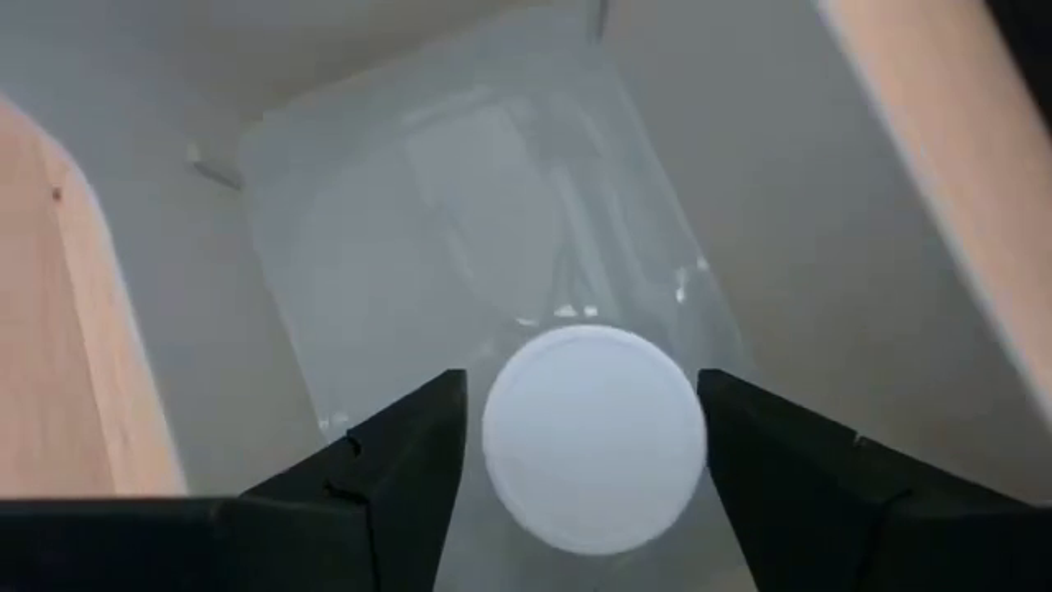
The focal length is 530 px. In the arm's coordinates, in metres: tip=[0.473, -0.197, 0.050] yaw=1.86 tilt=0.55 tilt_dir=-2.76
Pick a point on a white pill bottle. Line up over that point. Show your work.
White pill bottle: pixel (595, 436)
Where the gripper would land: (580, 388)
Error right in the image ≈ 0.002 m
Error up in the image ≈ -0.008 m
Image right, in the arm's axes = (cos(yaw), sin(yaw)) = (cos(1.86), sin(1.86)) = (-0.285, 0.958)
Image up, in the arm's axes = (-sin(yaw), cos(yaw)) = (-0.958, -0.285)
Move = error right × image right + error up × image up = 0.002 × (-0.285, 0.958) + (-0.008) × (-0.958, -0.285) = (0.007, 0.004) m
Goal = tip + move = (0.473, -0.197) + (0.007, 0.004) = (0.480, -0.193) m
Length of the move = √(0.007² + 0.004²) = 0.008 m
Lined up before moving (within 0.02 m)? 0.008 < 0.02, so yes
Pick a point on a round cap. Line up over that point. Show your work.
Round cap: pixel (492, 444)
Where the gripper would land: (580, 388)
Error right in the image ≈ -0.014 m
Error up in the image ≈ -0.009 m
Image right, in the arm's axes = (cos(yaw), sin(yaw)) = (cos(1.86), sin(1.86)) = (-0.285, 0.958)
Image up, in the arm's axes = (-sin(yaw), cos(yaw)) = (-0.958, -0.285)
Move = error right × image right + error up × image up = -0.014 × (-0.285, 0.958) + (-0.009) × (-0.958, -0.285) = (0.013, -0.011) m
Goal = tip + move = (0.473, -0.197) + (0.013, -0.011) = (0.486, -0.208) m
Length of the move = √(0.013² + (-0.011)²) = 0.017 m
Lined up before moving (within 0.02 m)? 0.017 < 0.02, so yes
